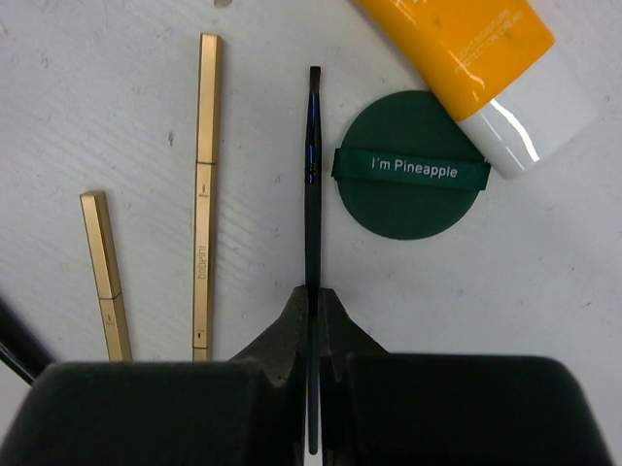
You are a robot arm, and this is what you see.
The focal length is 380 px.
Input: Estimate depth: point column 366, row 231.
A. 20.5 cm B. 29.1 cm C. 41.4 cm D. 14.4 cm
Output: D
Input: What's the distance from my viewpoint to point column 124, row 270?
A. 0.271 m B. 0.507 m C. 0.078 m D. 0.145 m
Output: D
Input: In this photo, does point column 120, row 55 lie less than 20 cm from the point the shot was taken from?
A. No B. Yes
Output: B
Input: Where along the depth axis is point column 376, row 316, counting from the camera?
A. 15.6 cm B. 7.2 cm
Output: A
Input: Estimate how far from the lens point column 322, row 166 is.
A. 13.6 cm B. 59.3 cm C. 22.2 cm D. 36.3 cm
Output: A
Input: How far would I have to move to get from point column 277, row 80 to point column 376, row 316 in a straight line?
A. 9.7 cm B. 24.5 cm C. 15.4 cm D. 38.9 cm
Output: A
